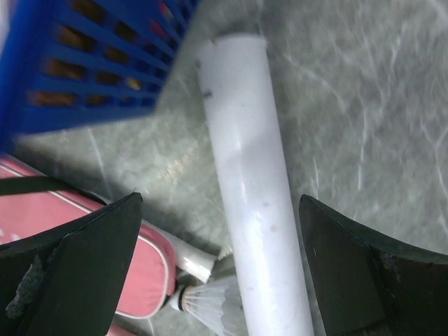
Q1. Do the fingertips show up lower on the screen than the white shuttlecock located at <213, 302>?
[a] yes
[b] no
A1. b

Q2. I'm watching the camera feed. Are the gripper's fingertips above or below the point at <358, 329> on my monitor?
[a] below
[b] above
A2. b

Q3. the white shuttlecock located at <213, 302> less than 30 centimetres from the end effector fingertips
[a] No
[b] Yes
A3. b

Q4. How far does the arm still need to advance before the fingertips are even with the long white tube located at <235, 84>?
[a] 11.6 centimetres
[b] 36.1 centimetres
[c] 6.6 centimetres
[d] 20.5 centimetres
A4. a

